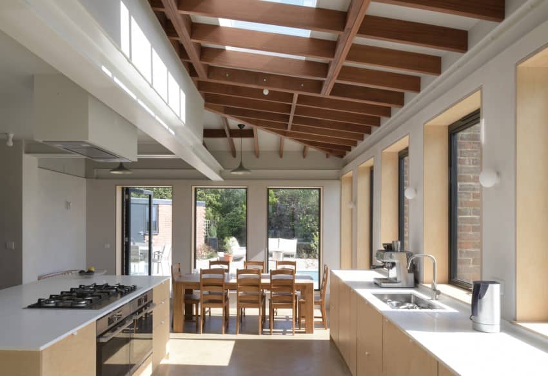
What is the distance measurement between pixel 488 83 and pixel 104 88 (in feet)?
8.16

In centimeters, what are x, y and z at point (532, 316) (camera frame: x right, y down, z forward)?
(151, 75, 261)

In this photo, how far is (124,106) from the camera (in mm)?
3289

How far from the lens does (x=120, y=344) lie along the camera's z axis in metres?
3.65

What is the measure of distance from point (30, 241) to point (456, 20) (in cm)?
718

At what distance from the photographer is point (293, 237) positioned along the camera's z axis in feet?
32.6

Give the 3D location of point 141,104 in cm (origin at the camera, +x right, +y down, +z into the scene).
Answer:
(-98, -61, 330)

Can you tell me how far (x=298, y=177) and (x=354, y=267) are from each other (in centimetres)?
275

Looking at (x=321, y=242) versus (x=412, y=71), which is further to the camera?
(x=321, y=242)

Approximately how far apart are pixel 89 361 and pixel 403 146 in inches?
161

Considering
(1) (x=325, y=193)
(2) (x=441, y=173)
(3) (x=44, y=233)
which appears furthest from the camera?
(1) (x=325, y=193)

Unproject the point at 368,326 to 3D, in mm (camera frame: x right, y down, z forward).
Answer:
(794, 1160, 3762)

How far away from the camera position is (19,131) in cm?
675

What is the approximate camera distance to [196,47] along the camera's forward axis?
13.2ft

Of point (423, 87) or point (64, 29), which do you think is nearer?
point (64, 29)

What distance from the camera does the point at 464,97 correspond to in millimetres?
3316

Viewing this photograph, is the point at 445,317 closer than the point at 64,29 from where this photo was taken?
No

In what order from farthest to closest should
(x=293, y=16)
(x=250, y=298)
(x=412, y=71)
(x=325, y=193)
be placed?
(x=325, y=193)
(x=250, y=298)
(x=412, y=71)
(x=293, y=16)

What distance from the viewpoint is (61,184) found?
873cm

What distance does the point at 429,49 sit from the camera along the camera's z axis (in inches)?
137

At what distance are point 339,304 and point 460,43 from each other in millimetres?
3516

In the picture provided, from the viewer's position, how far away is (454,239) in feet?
14.0

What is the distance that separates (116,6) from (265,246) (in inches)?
294
